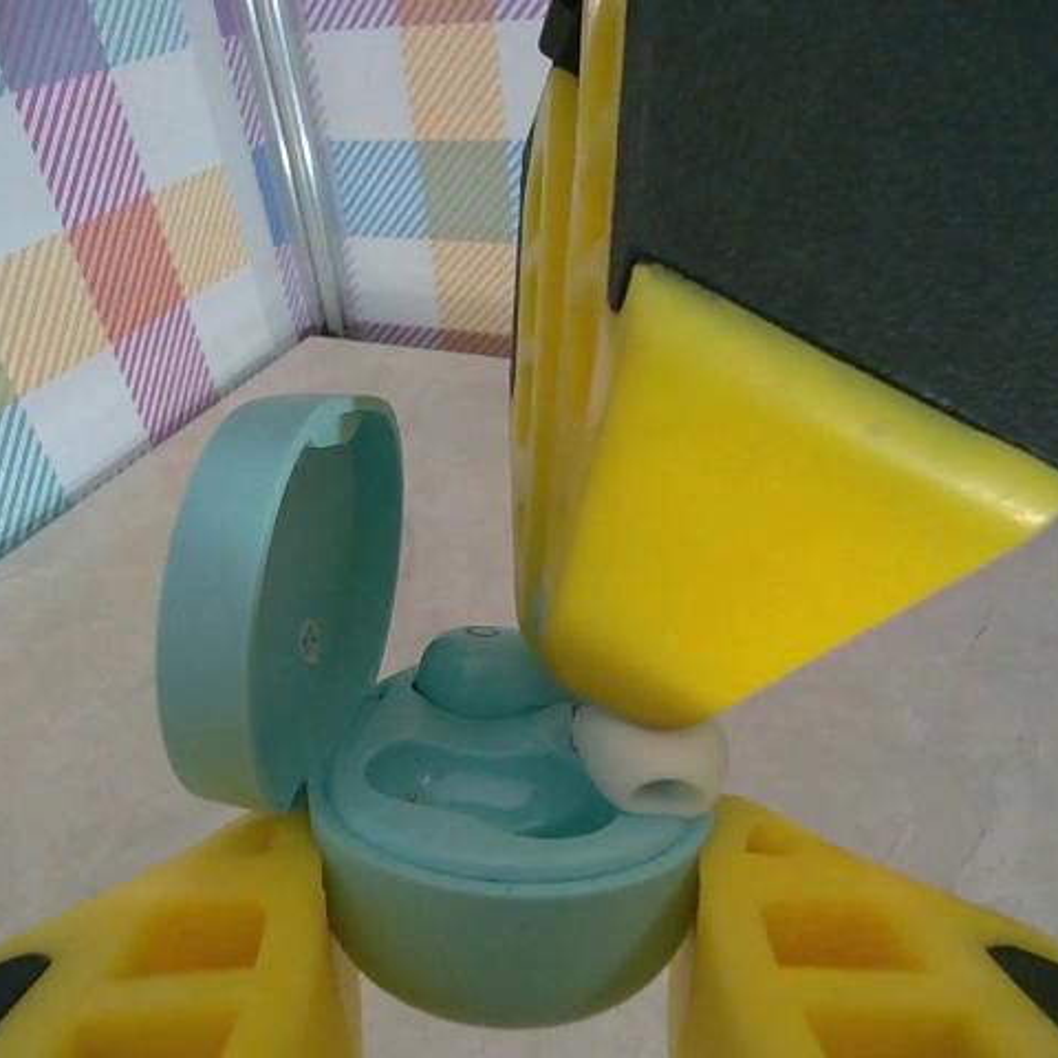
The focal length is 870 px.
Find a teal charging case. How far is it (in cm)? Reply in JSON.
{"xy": [499, 898], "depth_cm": 6.6}
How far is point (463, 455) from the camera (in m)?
0.63
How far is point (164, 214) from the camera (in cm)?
68.6
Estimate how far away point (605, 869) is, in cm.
6.8
